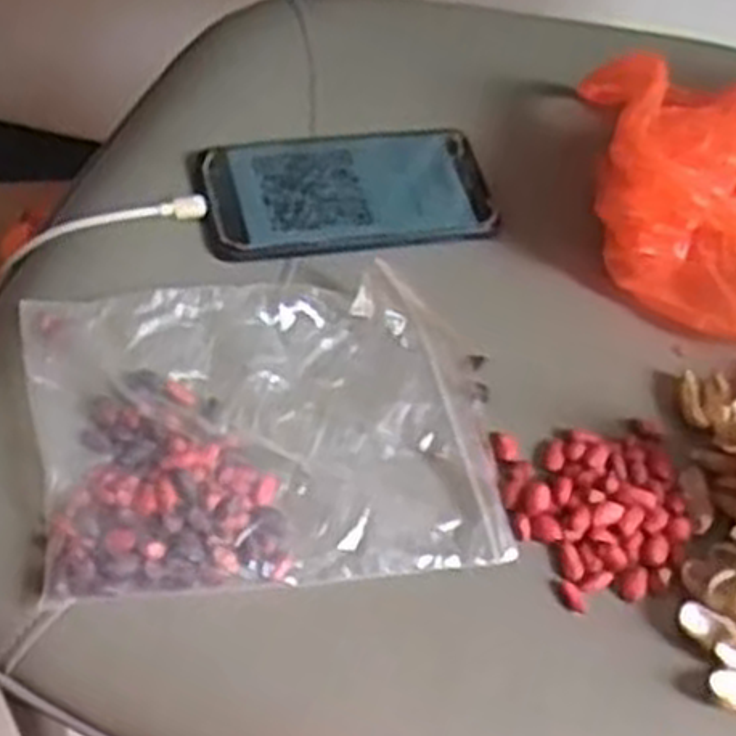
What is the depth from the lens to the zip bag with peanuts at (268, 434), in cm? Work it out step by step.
Edges: (36, 447), (482, 403)
Physical span parallel to the image plane ≈ 18.5 cm
Apparent span = √((482 - 36)² + (447 - 403)²) = 448 px
Focal length ≈ 1230 px
Depth = focal length × physical span / apparent span = 1230 × 18.5 / 448 = 50.8 cm
